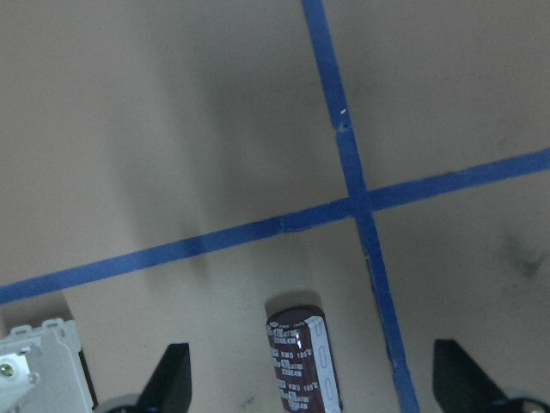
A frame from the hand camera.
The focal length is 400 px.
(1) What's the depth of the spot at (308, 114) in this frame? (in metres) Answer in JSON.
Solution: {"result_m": 0.202}
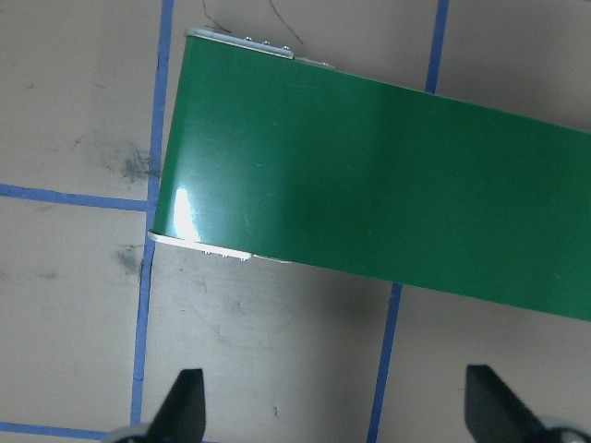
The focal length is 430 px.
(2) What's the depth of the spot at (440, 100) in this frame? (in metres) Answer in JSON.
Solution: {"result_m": 0.327}
